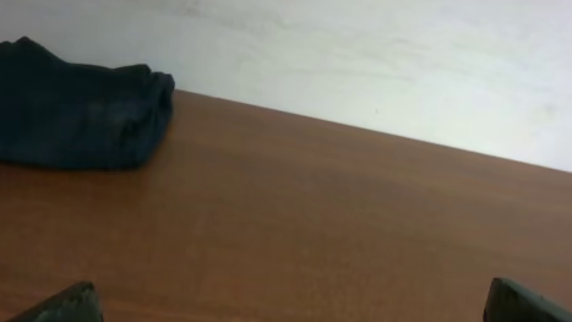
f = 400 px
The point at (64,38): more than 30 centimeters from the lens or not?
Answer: Yes.
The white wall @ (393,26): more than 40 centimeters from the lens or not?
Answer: Yes.
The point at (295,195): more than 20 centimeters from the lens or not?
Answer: Yes.
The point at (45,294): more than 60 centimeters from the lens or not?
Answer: No.
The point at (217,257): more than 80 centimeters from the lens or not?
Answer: No.
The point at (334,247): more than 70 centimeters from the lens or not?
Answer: No.
